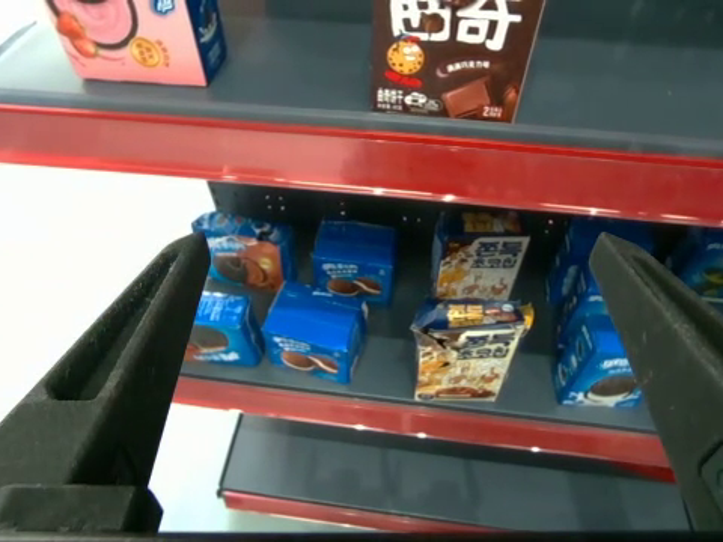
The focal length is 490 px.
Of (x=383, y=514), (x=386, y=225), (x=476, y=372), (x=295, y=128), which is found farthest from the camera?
(x=383, y=514)

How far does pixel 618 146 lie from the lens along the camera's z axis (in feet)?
0.946

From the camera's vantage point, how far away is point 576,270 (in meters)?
0.649

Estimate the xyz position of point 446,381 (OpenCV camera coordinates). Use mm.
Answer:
(99, 131, 581)

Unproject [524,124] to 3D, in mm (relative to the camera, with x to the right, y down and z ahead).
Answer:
(100, -90, 305)

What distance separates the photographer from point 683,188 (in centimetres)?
29.1

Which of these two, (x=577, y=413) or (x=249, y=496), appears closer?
(x=577, y=413)

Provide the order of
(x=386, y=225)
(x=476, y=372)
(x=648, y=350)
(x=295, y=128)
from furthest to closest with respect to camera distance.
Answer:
(x=386, y=225) → (x=476, y=372) → (x=295, y=128) → (x=648, y=350)

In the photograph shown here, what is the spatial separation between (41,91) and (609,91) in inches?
15.03

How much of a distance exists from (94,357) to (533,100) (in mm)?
311

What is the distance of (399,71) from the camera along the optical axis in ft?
0.945

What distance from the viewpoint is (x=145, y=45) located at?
1.043 feet

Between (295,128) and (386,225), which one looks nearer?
(295,128)

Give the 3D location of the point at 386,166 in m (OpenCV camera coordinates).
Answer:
(0.015, -0.065, 0.307)

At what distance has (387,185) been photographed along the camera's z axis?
1.026 feet

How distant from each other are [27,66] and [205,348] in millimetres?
393

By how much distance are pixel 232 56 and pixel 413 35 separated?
154 mm

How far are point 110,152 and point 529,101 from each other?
0.282m

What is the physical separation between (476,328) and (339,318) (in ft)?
0.569

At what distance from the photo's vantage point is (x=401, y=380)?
64.4 cm

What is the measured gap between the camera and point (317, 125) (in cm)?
30.7

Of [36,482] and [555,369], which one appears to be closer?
[36,482]

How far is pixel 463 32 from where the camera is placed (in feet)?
0.862
